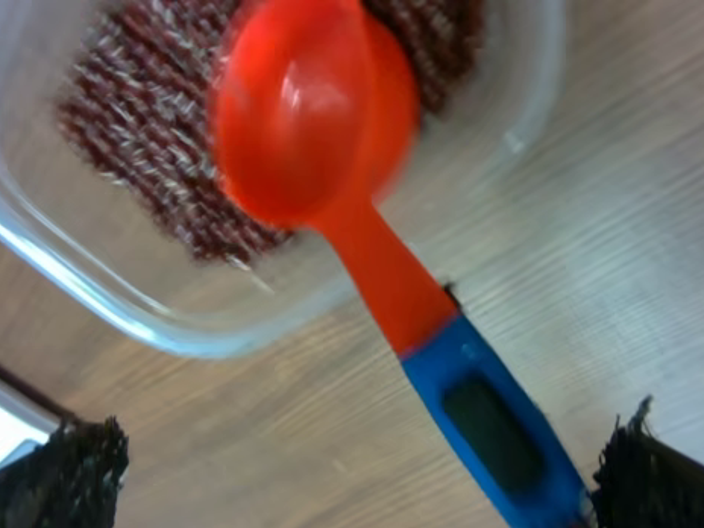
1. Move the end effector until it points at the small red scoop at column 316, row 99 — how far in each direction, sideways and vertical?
Left 1.4 cm, up 5.8 cm
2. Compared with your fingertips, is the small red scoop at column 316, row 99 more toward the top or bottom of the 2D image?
Top
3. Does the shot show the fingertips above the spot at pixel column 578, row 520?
Yes
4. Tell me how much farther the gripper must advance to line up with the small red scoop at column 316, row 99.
6.6 cm
